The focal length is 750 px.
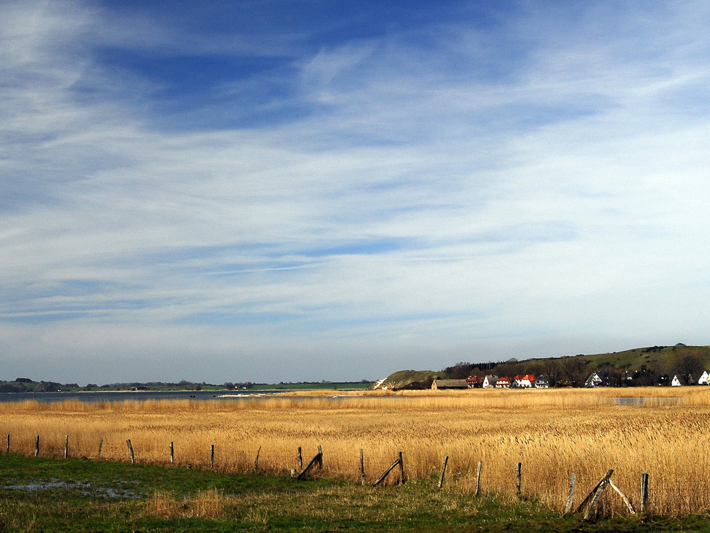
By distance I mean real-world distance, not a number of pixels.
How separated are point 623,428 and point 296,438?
17.3m

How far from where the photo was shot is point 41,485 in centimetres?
2883

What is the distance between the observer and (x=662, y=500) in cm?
2149

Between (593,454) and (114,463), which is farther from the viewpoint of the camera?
(114,463)

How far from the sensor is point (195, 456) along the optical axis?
122ft

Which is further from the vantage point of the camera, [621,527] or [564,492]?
[564,492]

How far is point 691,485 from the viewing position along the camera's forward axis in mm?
22033

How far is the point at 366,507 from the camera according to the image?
23.5m

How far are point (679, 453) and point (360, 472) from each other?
11833 mm

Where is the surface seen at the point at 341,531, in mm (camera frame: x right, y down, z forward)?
(-384, 6801, 19484)

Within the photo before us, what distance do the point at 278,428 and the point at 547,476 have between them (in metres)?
29.9

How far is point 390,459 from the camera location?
31.9m

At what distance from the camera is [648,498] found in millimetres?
21535

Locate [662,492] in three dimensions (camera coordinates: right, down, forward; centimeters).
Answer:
(846, 624, 2174)

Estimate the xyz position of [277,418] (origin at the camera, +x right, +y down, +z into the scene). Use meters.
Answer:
(-7.08, 13.77, 67.82)

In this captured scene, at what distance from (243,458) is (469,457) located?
429 inches

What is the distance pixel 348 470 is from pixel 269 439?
877 cm

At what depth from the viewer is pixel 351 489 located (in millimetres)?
27940

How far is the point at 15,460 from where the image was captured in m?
38.6

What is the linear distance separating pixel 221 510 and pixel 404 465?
10.8 metres

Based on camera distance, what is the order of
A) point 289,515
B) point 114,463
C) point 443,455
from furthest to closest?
point 114,463 > point 443,455 > point 289,515

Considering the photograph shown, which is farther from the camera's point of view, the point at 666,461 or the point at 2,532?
the point at 666,461

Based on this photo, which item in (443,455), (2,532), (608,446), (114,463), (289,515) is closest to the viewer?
(2,532)
